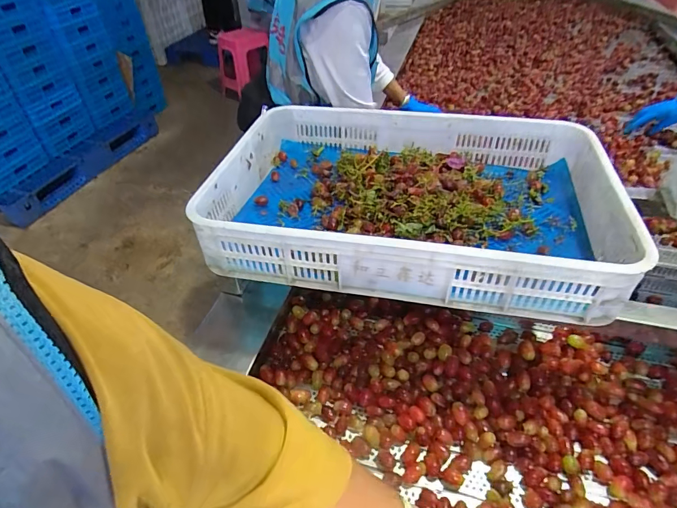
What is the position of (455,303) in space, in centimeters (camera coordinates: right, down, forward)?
(16.0, 6.7, 56.1)

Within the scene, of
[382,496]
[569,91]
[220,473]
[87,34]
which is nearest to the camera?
[220,473]

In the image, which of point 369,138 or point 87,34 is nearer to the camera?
point 369,138

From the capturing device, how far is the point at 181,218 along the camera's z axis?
6.780 ft

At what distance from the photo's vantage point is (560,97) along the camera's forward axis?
5.013 feet

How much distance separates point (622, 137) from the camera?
1310 mm

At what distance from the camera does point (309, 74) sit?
0.882 m

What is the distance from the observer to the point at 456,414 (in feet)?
1.960

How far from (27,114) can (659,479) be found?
2.693m

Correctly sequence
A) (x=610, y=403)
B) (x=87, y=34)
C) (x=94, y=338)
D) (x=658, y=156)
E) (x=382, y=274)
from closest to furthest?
(x=94, y=338), (x=382, y=274), (x=610, y=403), (x=658, y=156), (x=87, y=34)

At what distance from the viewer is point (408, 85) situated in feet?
5.197

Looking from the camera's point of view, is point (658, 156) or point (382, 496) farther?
point (658, 156)

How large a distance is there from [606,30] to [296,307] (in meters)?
2.340

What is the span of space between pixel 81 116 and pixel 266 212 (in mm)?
2149

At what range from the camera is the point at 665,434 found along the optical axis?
58.3 cm

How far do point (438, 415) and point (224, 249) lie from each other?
389mm

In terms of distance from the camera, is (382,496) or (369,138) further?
(369,138)

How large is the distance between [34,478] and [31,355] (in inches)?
2.39

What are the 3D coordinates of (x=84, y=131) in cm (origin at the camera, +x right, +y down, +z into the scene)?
(-141.4, -68.1, 228.8)

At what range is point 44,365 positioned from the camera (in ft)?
0.669

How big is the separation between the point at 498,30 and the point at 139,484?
261.3 centimetres

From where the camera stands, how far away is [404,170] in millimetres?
707

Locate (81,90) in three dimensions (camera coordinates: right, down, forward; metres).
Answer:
(-1.421, -0.903, 2.269)
